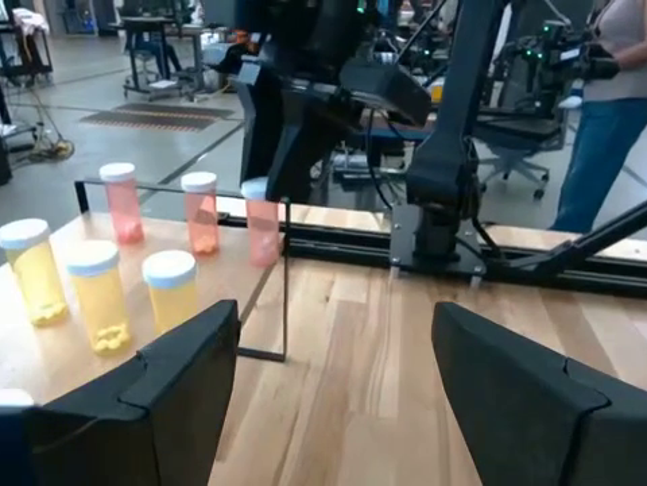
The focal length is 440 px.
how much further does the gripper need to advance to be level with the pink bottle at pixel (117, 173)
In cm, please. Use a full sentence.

Depth-wise, along the approach, the pink bottle at pixel (117, 173) lies in front of the fingers by 24.4 cm.

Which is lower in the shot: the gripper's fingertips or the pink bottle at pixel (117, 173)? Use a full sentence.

In the shot, the gripper's fingertips appear lower than the pink bottle at pixel (117, 173).

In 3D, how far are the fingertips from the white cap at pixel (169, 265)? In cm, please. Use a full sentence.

The white cap at pixel (169, 265) sits 13.8 cm from the gripper's fingertips.

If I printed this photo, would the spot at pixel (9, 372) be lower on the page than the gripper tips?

Yes.

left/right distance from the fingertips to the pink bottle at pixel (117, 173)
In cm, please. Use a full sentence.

The left/right displacement of the pink bottle at pixel (117, 173) relative to the tool tip is 15.8 cm left.

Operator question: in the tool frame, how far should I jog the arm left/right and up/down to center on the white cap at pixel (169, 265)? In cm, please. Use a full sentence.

The in-plane displacement from the gripper axis to the white cap at pixel (169, 265) amounts to 7.9 cm left and 2.9 cm down.

